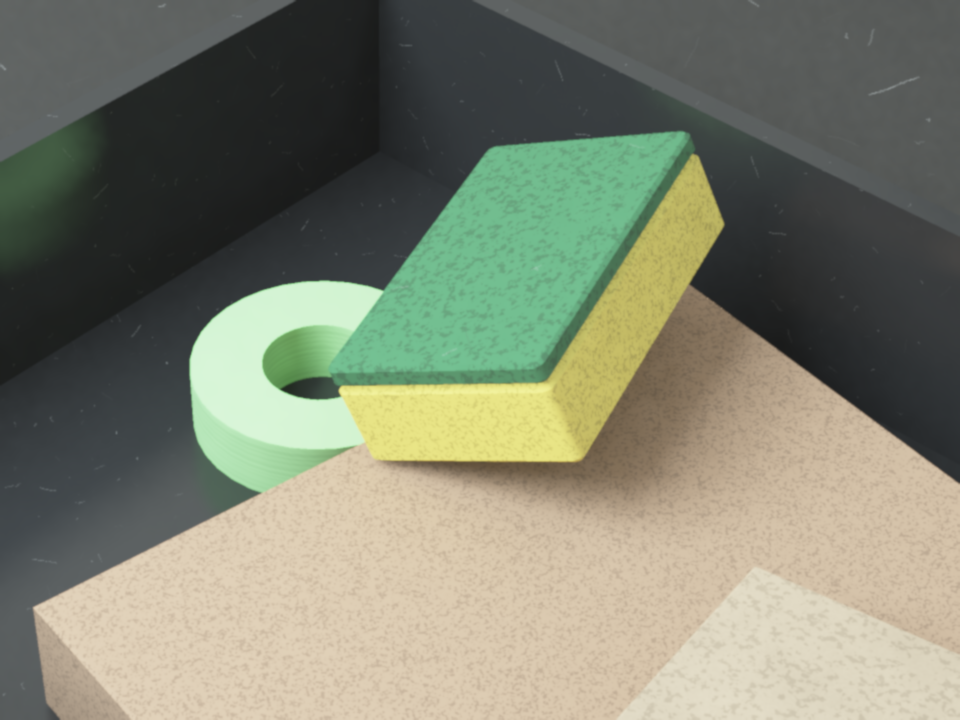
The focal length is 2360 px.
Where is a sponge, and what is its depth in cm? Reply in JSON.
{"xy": [530, 301], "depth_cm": 56.7}
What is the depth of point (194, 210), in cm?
69.7
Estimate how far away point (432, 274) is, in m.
0.596
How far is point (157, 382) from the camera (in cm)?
66.8
